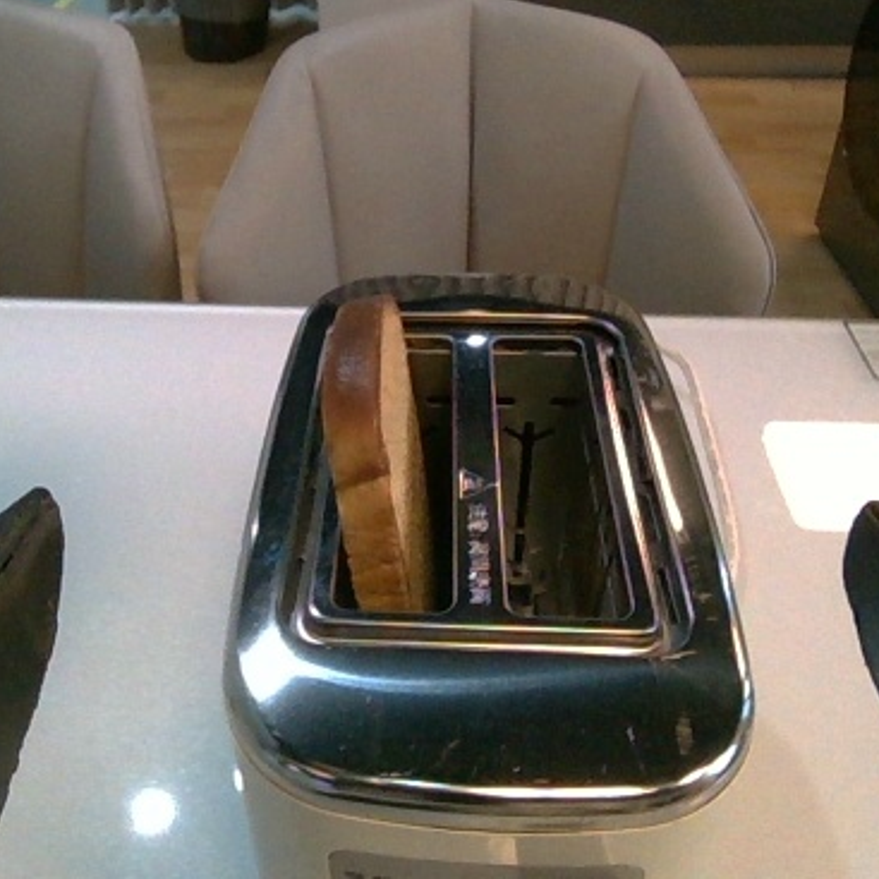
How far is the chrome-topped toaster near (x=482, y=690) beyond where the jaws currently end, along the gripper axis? About 9.3 centimetres.
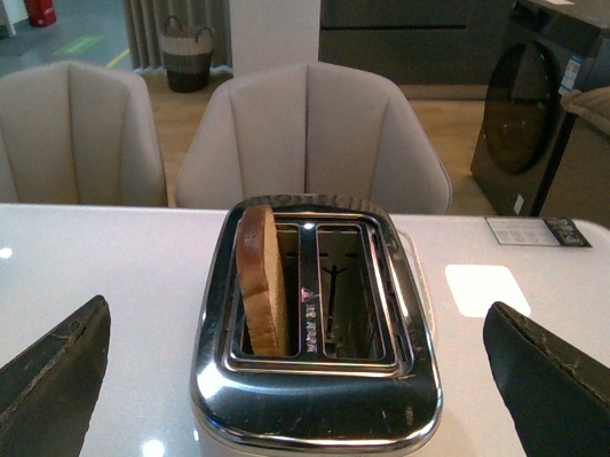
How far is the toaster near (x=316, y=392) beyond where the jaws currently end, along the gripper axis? About 9.3 centimetres.
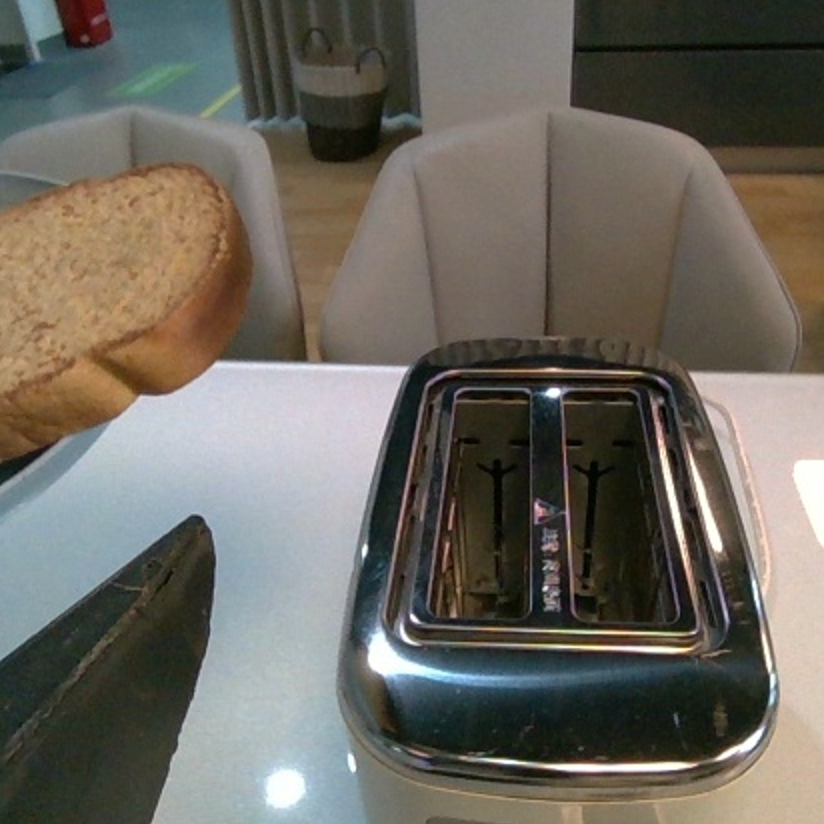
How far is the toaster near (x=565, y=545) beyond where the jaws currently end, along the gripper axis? About 15.2 centimetres.
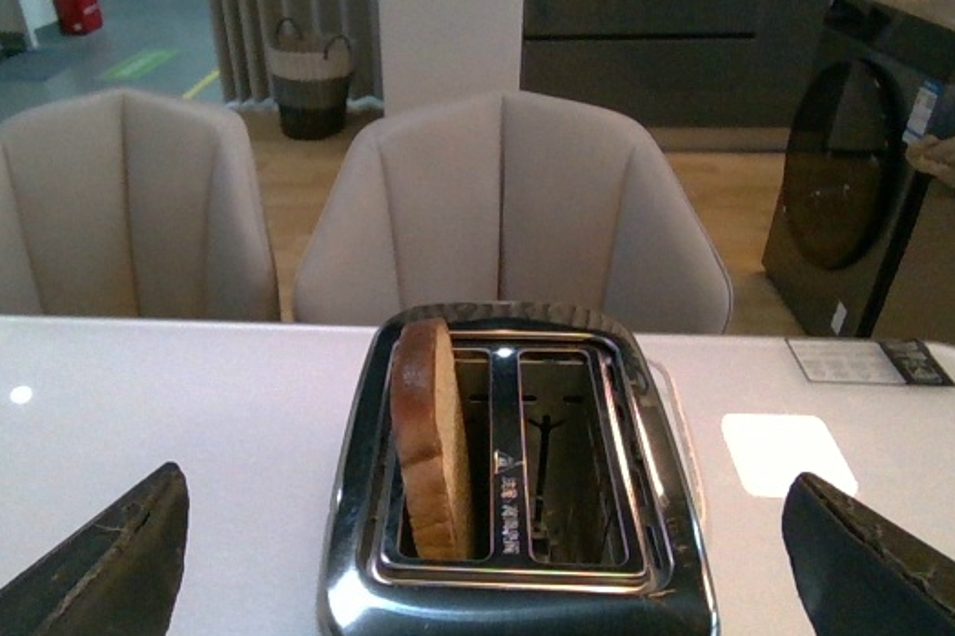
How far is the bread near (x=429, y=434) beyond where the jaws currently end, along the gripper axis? About 15.0 centimetres.
